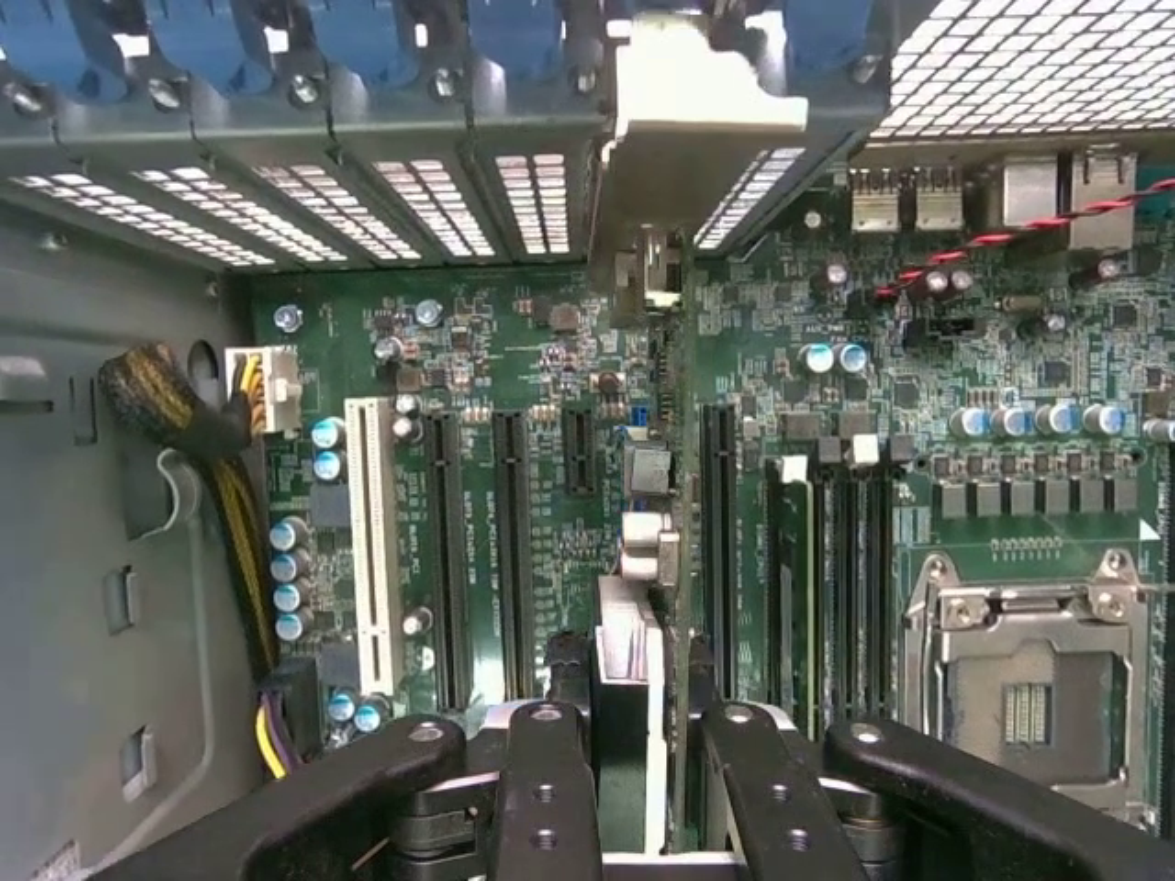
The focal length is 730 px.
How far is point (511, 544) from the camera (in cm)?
21.7
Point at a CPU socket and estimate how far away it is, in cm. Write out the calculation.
Pixel: (1040, 691)
Edge pixels: (902, 683), (1144, 686)
Apparent span = √((1144 - 902)² + (686 - 683)²) = 242 px
Real span ≈ 7.7 cm
Depth = focal length · real span / apparent span = 730 · 7.7 / 242 = 23.2 cm
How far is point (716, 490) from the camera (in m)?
0.212
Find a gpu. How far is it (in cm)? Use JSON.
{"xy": [639, 645], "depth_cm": 12.7}
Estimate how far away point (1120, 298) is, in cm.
21.5
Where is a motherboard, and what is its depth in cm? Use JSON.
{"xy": [531, 368], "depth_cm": 21.5}
